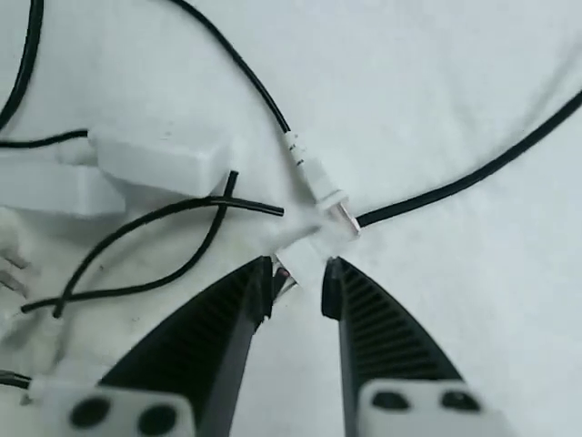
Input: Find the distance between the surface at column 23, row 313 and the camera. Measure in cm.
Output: 21 cm
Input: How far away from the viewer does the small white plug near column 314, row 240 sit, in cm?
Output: 19 cm
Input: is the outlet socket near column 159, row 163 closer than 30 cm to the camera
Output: Yes
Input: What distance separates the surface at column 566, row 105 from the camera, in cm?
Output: 17 cm
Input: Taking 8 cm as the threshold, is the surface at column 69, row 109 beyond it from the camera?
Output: Yes
